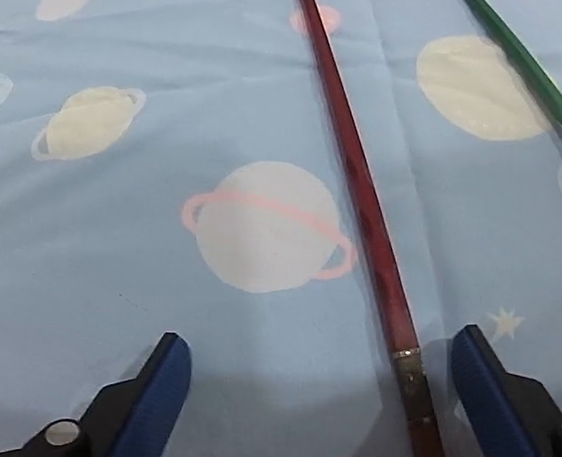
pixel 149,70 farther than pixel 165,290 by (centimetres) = 3.5
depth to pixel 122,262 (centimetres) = 13.7
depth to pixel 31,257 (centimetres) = 14.0
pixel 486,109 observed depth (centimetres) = 14.7
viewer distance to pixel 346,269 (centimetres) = 13.0
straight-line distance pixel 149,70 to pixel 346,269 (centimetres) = 10.5
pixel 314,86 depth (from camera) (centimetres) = 15.7
